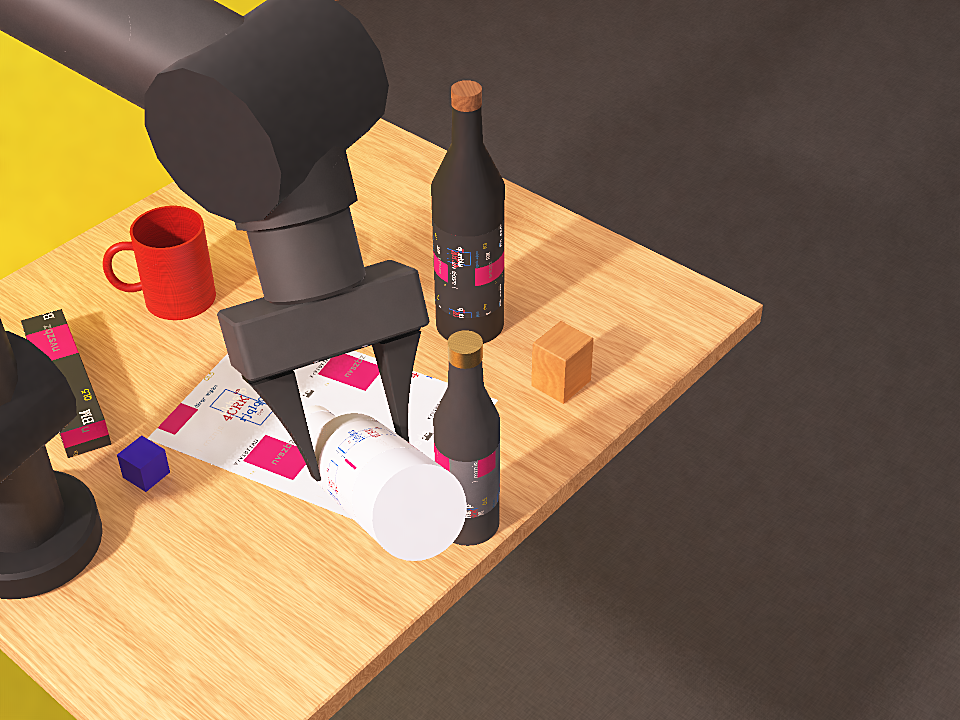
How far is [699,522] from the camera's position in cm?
247.2

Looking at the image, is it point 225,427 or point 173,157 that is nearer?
point 173,157

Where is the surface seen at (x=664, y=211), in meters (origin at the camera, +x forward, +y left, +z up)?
(3.165, -0.424, 0.341)

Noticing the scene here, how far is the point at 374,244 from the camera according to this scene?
1.647 m

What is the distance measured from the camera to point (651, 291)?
1578 mm

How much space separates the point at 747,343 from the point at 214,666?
5.994 ft

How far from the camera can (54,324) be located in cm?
148.5

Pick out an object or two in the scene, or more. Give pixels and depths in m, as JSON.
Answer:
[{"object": "mug", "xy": [169, 270], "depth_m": 1.499}, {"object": "bottle", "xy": [470, 438], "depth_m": 1.207}]

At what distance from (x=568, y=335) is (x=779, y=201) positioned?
1.893 meters

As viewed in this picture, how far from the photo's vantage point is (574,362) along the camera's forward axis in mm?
1417

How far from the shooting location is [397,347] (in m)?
0.907

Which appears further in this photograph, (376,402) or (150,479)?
(376,402)

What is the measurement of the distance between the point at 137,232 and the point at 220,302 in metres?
0.121

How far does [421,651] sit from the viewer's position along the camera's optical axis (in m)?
2.270

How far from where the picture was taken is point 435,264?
146.6 centimetres

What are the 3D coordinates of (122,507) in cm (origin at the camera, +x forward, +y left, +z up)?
(134.0, 34.8, -14.4)

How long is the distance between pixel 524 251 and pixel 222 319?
2.602 ft

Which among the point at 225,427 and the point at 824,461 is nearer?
the point at 225,427
